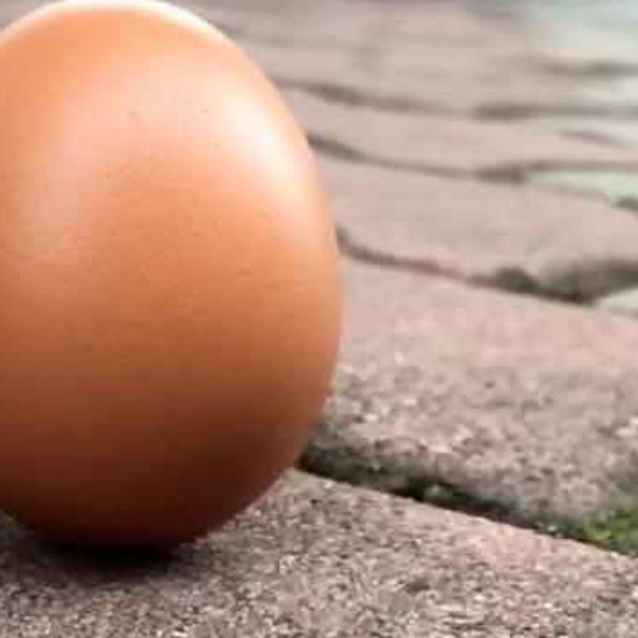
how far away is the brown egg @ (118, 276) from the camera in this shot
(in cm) 29.7 cm.
